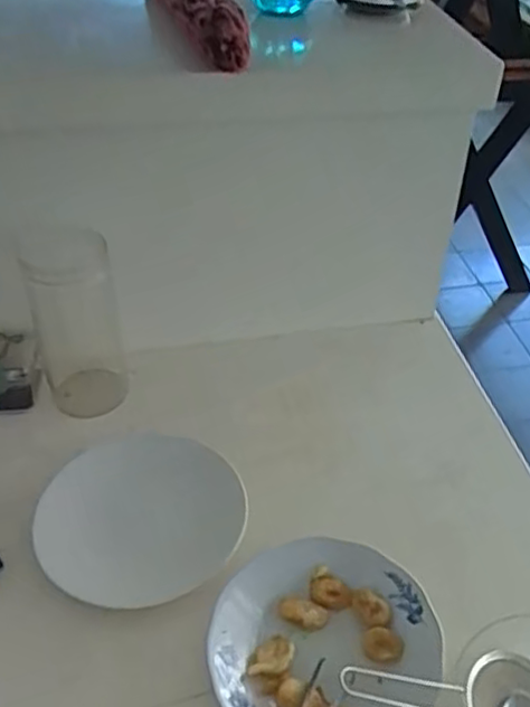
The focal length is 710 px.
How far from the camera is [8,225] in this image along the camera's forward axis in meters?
0.80

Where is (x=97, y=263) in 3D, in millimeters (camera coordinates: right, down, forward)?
(-163, -89, 710)

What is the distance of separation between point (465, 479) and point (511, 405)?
3.925 ft

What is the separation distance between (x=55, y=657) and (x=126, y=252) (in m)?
0.44

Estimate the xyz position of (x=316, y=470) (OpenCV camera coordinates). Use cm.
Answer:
(5.9, 12.9, 78.1)

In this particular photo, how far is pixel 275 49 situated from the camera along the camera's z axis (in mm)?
803

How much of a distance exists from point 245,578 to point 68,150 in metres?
0.45

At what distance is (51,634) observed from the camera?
0.64m

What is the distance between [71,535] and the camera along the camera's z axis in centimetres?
69.3

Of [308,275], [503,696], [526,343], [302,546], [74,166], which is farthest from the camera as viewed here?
[526,343]

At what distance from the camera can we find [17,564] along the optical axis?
26.93 inches

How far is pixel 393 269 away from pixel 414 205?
9.5cm

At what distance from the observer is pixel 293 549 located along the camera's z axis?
2.180 feet

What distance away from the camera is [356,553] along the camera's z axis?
662 mm

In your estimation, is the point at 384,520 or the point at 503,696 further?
the point at 384,520

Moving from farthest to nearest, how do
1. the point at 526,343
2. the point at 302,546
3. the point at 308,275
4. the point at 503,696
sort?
1. the point at 526,343
2. the point at 308,275
3. the point at 302,546
4. the point at 503,696

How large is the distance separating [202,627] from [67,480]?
21.5 cm

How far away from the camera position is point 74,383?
2.827ft

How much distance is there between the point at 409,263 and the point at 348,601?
1.502ft

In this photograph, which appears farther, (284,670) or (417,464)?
(417,464)

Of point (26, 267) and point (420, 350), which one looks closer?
point (26, 267)

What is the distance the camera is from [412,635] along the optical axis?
2.031 ft

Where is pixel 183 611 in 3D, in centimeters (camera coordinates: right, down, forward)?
(-7.1, 22.9, 64.2)
